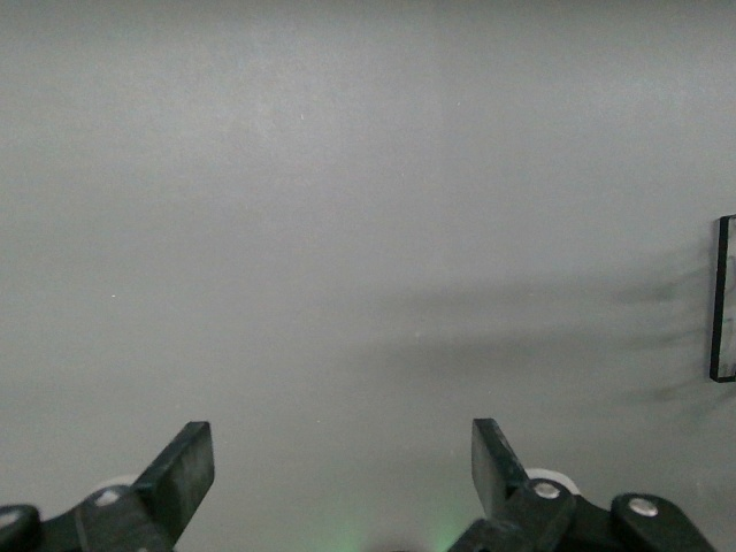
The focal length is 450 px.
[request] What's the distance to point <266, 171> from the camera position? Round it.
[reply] 0.54 m
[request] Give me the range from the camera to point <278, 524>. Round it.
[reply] 0.65 m
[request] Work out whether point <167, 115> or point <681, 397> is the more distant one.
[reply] point <681, 397>
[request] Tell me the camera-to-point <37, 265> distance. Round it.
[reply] 0.56 m
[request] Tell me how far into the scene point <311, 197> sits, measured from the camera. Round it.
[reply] 0.55 m
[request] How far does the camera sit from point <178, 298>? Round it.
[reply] 0.58 m
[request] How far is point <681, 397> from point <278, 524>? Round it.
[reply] 0.60 m
